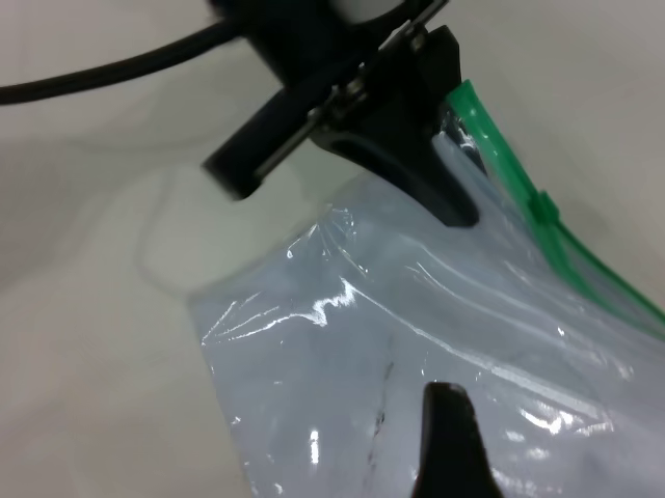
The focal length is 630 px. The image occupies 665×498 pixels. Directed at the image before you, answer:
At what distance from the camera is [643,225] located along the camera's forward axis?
334mm

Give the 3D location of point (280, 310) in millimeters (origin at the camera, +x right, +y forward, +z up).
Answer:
(-27, 360, -32)

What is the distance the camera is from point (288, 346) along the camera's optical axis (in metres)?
0.35

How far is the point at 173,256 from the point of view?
375mm

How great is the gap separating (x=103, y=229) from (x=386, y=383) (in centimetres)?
19.1

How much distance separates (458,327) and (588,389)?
6.9 cm

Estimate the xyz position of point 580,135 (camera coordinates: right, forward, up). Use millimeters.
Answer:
(144, 362, 68)

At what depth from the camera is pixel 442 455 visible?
0.10m

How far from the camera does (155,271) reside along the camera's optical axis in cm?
37.4

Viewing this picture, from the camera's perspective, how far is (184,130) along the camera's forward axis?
388mm

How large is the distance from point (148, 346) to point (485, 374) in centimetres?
18.7

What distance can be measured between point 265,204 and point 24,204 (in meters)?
0.15

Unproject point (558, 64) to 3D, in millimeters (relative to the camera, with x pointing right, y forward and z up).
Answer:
(139, 382, 114)

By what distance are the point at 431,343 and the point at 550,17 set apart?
8.66 inches

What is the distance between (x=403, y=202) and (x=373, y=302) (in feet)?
0.20

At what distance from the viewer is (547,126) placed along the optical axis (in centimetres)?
36.7

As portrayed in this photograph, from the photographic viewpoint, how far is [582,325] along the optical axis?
0.32 metres

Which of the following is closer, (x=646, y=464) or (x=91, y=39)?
(x=646, y=464)

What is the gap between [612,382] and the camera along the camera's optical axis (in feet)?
1.03
